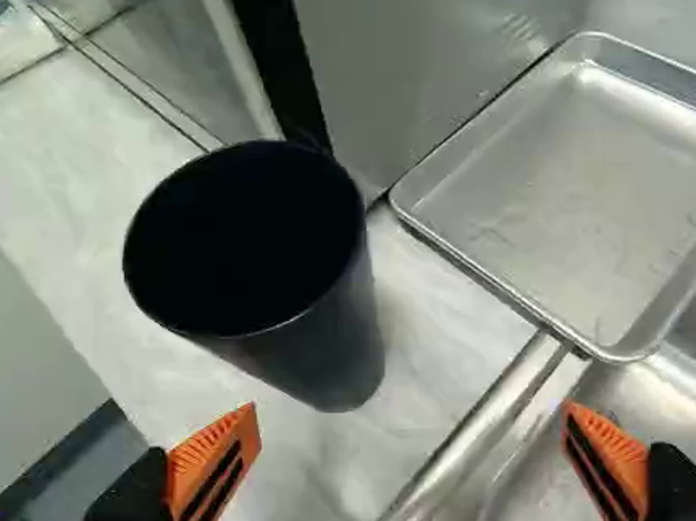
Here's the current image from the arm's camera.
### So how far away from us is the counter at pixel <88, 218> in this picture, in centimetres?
41.9 centimetres.

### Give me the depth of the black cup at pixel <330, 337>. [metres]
0.156 metres.

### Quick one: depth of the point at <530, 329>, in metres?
0.277 metres.

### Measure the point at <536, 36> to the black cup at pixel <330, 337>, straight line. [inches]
14.5 inches.

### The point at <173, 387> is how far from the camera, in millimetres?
307 millimetres.

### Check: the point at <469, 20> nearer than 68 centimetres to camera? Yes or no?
Yes.

